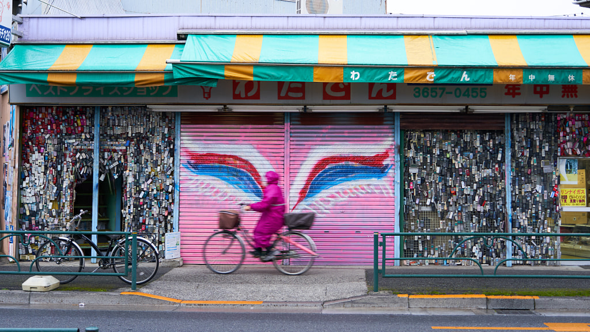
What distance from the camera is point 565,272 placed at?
8984 millimetres

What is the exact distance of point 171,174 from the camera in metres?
9.88

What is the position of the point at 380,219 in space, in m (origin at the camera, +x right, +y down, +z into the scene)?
(1.71, 1.08, 9.70)

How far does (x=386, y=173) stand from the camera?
969 centimetres

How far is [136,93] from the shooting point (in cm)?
966

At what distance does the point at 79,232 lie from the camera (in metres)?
7.32

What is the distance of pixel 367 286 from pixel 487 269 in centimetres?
294

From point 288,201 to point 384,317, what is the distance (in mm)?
3800

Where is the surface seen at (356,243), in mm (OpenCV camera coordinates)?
(1242, 1554, 9711)

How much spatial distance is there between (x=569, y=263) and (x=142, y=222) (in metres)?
8.69

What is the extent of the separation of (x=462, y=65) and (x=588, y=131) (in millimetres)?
3355

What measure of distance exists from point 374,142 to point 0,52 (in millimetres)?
7995

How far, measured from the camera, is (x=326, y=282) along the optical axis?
8148mm

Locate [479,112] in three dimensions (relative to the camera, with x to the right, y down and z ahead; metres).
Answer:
(3.65, -1.06, 9.57)

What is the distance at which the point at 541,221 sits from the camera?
9672 mm

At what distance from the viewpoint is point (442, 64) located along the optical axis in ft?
27.7

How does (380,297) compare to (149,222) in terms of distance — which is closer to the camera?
(380,297)

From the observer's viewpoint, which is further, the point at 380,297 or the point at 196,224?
the point at 196,224

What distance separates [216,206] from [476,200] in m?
5.21

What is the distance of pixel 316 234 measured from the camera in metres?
9.75

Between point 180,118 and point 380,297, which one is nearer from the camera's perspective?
point 380,297
